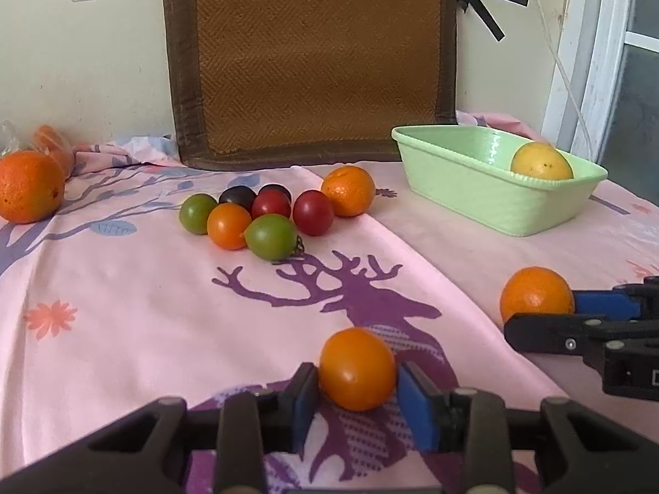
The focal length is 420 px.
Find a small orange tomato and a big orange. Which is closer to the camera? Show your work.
Small orange tomato: at (356, 376), depth ≈ 14.6 cm
Big orange: at (26, 187), depth ≈ 24.3 cm
Comparison: 14.6 < 24.3
Closer to the camera: small orange tomato
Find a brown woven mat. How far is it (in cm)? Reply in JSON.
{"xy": [309, 41], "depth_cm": 45.0}
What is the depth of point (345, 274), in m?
0.245
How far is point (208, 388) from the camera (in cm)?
16.0
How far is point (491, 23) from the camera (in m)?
0.554
